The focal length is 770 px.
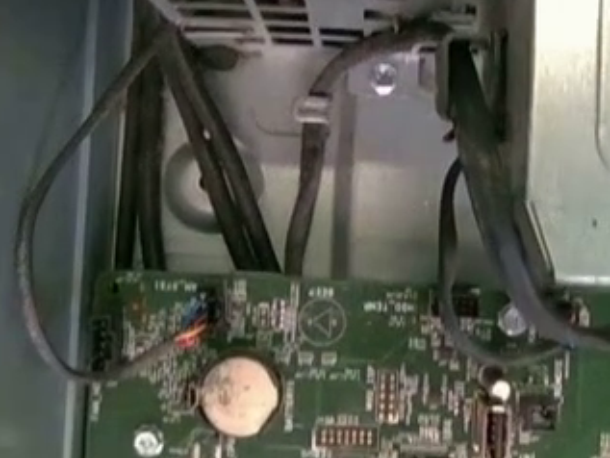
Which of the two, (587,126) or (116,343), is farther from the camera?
(116,343)

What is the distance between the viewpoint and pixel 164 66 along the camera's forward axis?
8.25 inches

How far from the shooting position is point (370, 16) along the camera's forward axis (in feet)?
0.559

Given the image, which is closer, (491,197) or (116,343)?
(491,197)

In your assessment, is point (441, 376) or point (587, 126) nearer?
point (587, 126)

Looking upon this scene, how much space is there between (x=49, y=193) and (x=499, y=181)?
0.105 meters

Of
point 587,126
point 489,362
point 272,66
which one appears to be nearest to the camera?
point 587,126

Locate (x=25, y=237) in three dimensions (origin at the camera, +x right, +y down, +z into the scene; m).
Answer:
(-0.058, 0.002, 0.166)

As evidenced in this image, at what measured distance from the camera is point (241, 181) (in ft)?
0.698

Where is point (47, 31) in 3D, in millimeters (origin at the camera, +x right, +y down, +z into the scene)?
(-57, -44, 173)

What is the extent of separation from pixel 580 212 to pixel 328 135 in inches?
4.20

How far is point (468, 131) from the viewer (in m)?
0.133

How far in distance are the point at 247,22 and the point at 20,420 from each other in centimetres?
10.4

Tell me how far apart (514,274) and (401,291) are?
0.070m

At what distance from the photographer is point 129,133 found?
0.219 meters

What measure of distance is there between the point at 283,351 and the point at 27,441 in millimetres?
64

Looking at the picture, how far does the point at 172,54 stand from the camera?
20.6 cm

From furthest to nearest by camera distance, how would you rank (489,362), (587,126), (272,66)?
(272,66), (489,362), (587,126)

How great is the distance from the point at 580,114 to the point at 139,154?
0.136 m

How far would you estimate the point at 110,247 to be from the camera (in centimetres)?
21.6

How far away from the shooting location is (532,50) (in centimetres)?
12.0

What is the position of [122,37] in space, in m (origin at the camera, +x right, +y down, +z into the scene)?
(-0.049, -0.051, 0.207)

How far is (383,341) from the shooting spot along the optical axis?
20.3 centimetres
